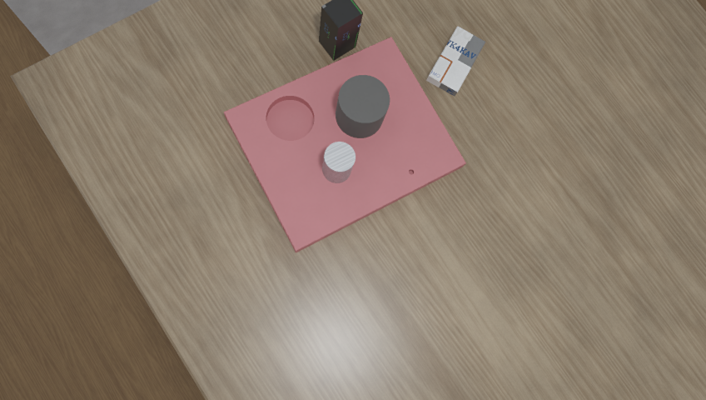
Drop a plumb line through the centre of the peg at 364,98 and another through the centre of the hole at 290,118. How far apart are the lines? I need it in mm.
55
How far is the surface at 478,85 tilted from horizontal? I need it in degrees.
0
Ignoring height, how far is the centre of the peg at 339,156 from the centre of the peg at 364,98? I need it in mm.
49
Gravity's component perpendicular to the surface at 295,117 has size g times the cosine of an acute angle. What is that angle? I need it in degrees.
0
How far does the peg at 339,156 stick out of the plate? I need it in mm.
32
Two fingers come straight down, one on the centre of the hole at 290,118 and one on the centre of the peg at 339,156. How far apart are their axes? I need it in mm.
55
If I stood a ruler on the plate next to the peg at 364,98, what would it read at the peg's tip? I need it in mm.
33
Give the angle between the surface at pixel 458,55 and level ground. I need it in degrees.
0
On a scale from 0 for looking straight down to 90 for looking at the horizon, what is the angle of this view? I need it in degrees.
15
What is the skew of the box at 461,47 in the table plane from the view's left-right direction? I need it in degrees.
61
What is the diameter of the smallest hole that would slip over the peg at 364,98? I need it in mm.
39
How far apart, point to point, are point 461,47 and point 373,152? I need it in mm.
122
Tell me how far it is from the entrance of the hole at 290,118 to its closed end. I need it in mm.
8
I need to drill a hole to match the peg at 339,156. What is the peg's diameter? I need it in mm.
23
